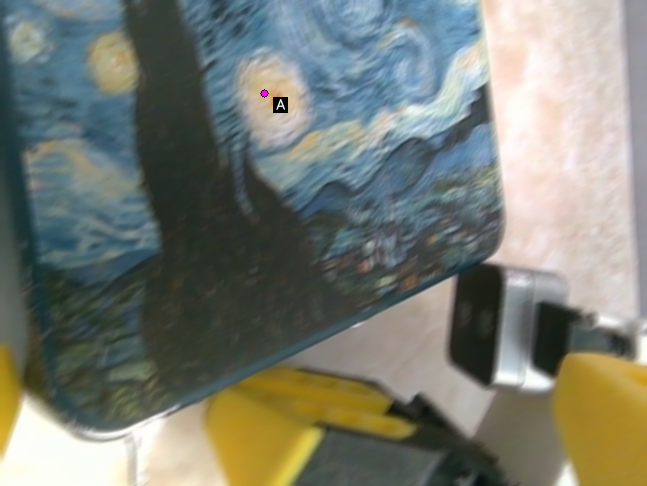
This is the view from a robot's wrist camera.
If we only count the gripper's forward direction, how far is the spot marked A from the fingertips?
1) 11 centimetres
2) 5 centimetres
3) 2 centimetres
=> 2)
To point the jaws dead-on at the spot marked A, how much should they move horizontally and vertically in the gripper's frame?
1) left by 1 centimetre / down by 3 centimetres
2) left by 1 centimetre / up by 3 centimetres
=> 2)
